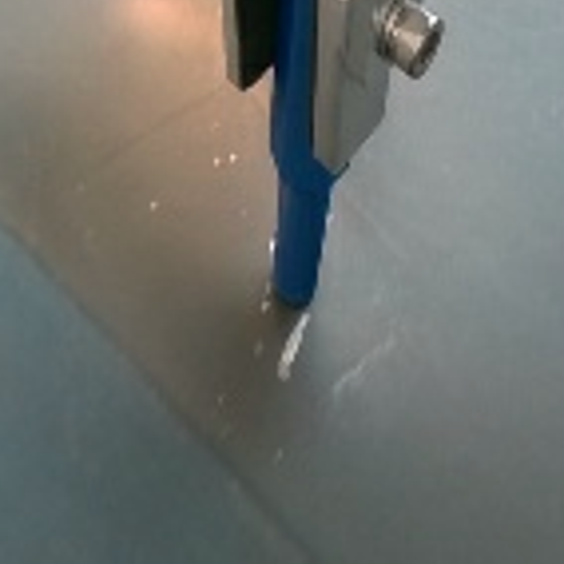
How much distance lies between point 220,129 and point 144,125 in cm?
2.8

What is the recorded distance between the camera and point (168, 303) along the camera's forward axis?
20.3 centimetres

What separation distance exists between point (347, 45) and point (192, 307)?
0.329ft

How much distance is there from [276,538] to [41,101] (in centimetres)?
14.8

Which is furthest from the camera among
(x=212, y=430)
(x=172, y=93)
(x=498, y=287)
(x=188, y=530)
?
(x=172, y=93)

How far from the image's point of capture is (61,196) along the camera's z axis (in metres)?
0.215

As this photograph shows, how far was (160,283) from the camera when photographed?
20.6 cm

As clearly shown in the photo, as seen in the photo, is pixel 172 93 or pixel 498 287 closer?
pixel 498 287

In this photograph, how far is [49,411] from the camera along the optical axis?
17.4 cm

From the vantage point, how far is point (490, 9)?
25.5 cm

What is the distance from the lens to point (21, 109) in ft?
0.743

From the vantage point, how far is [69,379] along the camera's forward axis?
0.178 m

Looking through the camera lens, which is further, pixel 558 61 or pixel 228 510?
pixel 558 61

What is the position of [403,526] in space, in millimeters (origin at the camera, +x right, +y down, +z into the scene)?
(35, 53, 184)

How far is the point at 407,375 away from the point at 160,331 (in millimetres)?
79

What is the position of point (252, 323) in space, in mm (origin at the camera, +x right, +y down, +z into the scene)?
(-10, 10, 203)

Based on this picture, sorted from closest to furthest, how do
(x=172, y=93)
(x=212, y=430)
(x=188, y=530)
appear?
(x=188, y=530), (x=212, y=430), (x=172, y=93)

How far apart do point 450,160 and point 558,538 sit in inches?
3.96

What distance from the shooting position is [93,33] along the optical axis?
24.0cm

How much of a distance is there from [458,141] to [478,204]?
0.021m

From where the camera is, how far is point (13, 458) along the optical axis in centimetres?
16.9

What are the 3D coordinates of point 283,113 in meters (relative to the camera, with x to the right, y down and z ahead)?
(0.000, -0.032, 0.154)

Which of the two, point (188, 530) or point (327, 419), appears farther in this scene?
point (327, 419)
